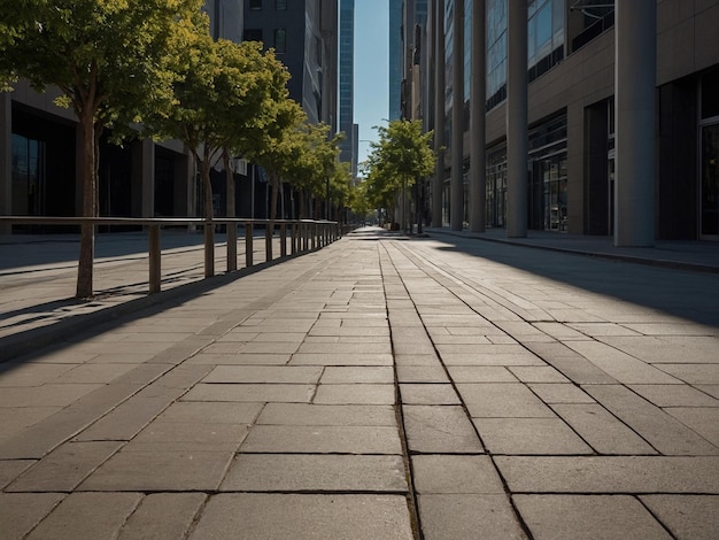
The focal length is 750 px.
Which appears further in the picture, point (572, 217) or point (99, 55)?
point (572, 217)

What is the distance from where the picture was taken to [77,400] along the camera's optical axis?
4418mm

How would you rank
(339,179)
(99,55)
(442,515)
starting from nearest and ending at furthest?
(442,515) < (99,55) < (339,179)

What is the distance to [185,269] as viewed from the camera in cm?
1359

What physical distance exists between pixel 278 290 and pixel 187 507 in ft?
28.1

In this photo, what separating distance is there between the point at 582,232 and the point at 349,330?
1230 inches

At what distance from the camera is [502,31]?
51812 mm

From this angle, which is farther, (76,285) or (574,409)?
(76,285)

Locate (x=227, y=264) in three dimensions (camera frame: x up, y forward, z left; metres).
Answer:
(0.09, 13.70, 2.40)

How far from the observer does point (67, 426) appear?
151 inches

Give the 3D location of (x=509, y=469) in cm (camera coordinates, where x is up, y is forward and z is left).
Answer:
(-84, 316, -63)

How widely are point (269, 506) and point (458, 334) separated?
4.36 metres

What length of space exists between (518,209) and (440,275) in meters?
21.8

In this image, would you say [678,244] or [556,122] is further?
[556,122]

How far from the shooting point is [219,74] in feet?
72.2

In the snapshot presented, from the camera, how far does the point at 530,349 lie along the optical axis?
6.10 m

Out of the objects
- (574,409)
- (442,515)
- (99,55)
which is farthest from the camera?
(99,55)

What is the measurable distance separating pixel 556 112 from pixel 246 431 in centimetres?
3883

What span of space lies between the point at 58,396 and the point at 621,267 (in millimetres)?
13774

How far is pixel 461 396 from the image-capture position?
446 centimetres

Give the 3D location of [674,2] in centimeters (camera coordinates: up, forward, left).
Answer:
(917, 2578, -1082)

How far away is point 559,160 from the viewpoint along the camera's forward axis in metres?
42.7

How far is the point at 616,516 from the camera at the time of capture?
2.67 m
